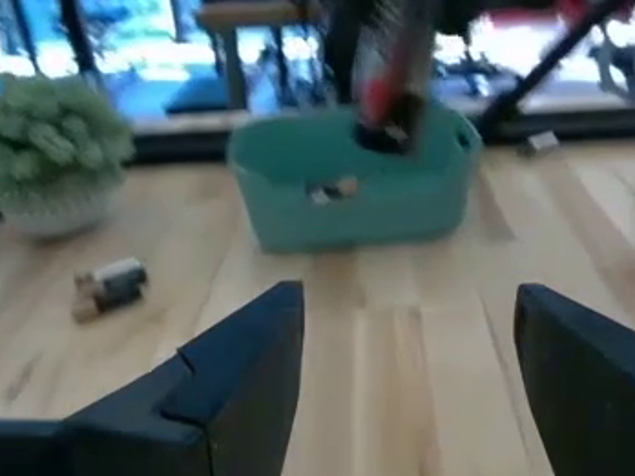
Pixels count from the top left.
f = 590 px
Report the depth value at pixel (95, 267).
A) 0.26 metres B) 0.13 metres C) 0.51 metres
C
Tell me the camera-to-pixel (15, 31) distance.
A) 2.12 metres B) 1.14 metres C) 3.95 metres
C
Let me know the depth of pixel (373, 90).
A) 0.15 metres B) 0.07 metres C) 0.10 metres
C
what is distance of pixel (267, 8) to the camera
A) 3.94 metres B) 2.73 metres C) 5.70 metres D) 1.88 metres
D
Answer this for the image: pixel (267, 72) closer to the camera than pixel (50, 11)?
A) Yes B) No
A
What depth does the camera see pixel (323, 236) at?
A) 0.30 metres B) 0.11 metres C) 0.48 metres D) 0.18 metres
C
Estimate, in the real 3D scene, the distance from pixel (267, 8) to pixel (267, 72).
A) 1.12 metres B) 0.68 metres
A
